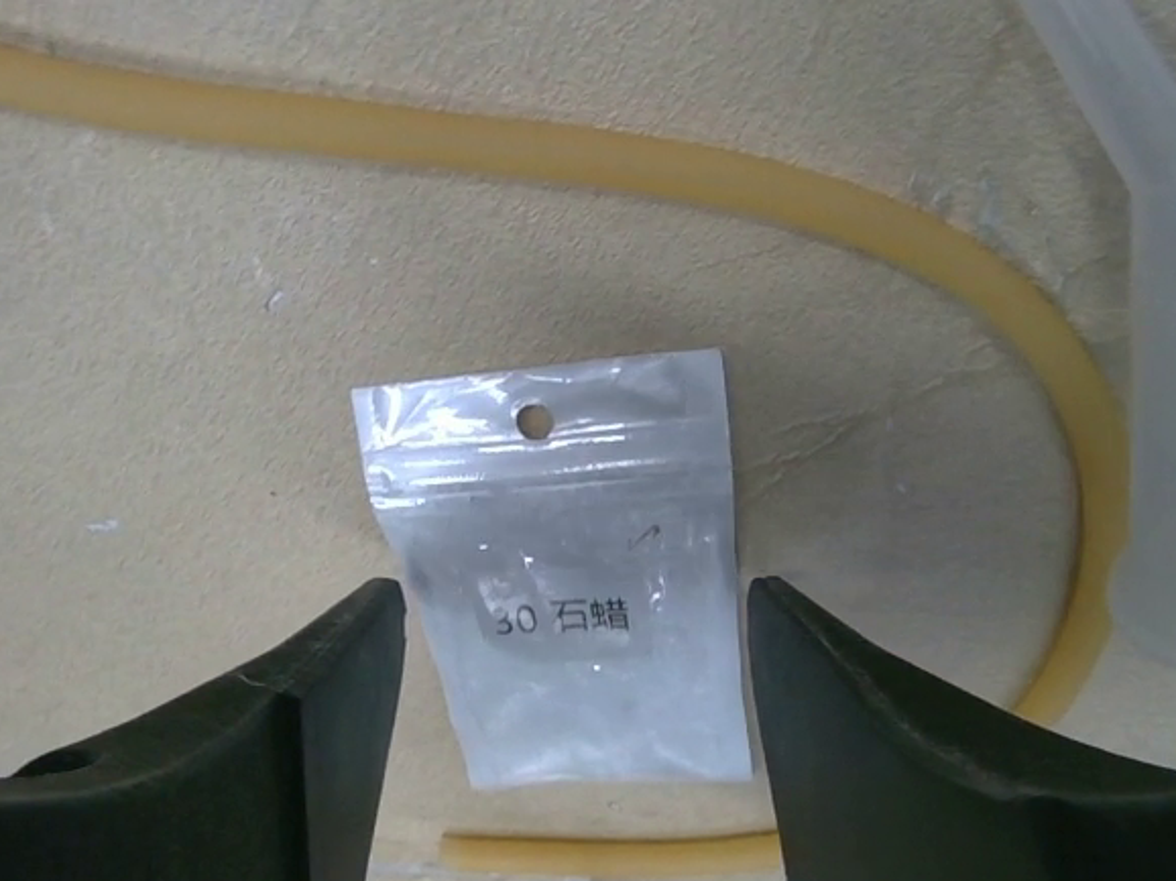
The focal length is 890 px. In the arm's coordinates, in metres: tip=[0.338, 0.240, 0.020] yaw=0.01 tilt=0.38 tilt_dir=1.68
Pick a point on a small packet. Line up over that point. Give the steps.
Small packet: pixel (546, 473)
Spot straight below the gripper: (577, 564)
Offset right in the picture ≈ -0.005 m
Offset up in the picture ≈ 0.019 m
Picture right, in the arm's axes = (cos(yaw), sin(yaw)) = (cos(0.01), sin(0.01)) = (1.000, 0.010)
Picture up, in the arm's axes = (-sin(yaw), cos(yaw)) = (-0.010, 1.000)
Move = offset right · picture right + offset up · picture up = -0.005 · (1.000, 0.010) + 0.019 · (-0.010, 1.000) = (-0.005, 0.019) m
New position = tip + move = (0.338, 0.240) + (-0.005, 0.019) = (0.333, 0.259) m
Distance to move = √((-0.005)² + 0.019²) = 0.01965 m
Lined up before the move (within 0.02 m)? 0.01965 < 0.02, so yes
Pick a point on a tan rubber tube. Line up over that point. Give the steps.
Tan rubber tube: pixel (102, 96)
Spot straight below the gripper: (577, 564)
Offset right in the picture ≈ -0.064 m
Offset up in the picture ≈ 0.077 m
Picture right, in the arm's axes = (cos(yaw), sin(yaw)) = (cos(0.01), sin(0.01)) = (1.000, 0.010)
Picture up, in the arm's axes = (-sin(yaw), cos(yaw)) = (-0.010, 1.000)
Move = offset right · picture right + offset up · picture up = -0.064 · (1.000, 0.010) + 0.077 · (-0.010, 1.000) = (-0.065, 0.076) m
New position = tip + move = (0.338, 0.240) + (-0.065, 0.076) = (0.273, 0.316) m
Distance to move = √((-0.065)² + 0.076²) = 0.100 m
Lined up before the move (within 0.02 m)? 0.100 ≥ 0.02, so no
